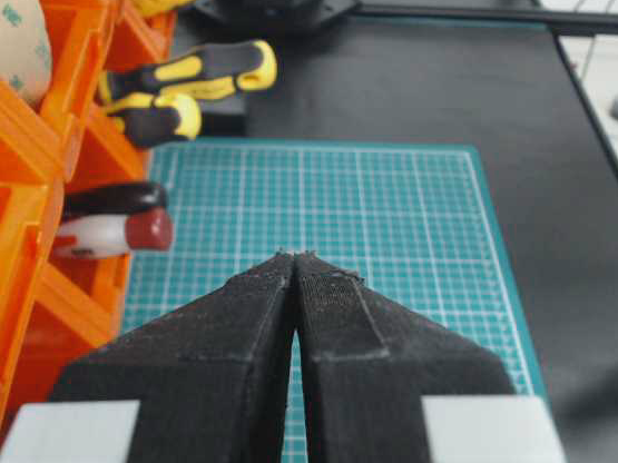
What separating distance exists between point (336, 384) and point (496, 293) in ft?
1.493

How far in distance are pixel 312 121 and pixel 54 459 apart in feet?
1.897

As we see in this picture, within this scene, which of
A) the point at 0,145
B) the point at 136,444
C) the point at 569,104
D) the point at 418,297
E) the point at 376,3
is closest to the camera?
the point at 136,444

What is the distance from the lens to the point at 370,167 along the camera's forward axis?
23.24 inches

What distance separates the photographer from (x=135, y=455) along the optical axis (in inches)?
2.48

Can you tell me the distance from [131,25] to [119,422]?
14.74 inches

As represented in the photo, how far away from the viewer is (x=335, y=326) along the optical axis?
0.093 m

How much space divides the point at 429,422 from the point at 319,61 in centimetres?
65.2

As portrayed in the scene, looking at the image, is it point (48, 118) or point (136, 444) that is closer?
point (136, 444)

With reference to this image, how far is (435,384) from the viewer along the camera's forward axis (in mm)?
72

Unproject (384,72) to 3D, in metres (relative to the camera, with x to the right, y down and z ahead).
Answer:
(0.073, -0.154, 0.688)

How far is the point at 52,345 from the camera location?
0.942 ft

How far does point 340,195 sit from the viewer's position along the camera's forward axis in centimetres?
56.4

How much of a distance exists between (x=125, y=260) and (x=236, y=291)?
0.729 ft

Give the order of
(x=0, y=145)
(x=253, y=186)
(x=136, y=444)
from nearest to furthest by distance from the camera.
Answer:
(x=136, y=444)
(x=0, y=145)
(x=253, y=186)

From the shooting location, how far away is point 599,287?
0.519m

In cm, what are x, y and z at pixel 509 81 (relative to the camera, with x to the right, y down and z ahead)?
(19.6, -14.6, 69.3)

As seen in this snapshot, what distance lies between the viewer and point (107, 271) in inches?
12.44

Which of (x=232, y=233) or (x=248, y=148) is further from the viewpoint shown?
(x=248, y=148)

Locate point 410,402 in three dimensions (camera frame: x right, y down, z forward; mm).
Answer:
(10, 17, 70)

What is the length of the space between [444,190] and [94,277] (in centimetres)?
33.7

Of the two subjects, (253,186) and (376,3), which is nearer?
(253,186)

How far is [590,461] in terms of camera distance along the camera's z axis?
42.4 centimetres
